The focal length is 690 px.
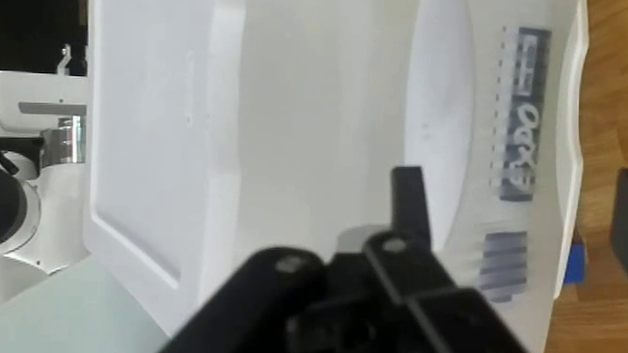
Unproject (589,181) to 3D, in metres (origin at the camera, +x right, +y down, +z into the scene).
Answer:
(0.205, 0.004, 0.494)

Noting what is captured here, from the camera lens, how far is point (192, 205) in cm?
36.9

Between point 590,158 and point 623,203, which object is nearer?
point 623,203

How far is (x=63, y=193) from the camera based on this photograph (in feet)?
3.099

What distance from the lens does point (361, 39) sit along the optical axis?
1.215 feet

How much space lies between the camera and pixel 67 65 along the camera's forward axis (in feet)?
3.278

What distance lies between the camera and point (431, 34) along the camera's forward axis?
0.686 ft

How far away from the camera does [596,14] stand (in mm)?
485

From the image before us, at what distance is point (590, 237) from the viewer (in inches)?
19.58

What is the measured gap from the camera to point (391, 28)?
1.158 feet

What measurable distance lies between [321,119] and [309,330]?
27.6cm

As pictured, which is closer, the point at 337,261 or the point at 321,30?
the point at 337,261

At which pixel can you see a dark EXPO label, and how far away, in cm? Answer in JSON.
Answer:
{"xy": [523, 113], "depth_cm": 23.5}

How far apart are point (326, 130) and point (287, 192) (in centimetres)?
4.3

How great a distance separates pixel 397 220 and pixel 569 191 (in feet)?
0.488

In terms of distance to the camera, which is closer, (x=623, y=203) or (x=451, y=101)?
(x=623, y=203)

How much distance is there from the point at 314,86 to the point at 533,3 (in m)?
0.176

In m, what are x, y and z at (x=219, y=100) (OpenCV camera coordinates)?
(-0.045, -0.037, 0.340)

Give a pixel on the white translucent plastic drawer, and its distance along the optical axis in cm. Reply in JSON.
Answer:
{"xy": [153, 84], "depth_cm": 45.5}
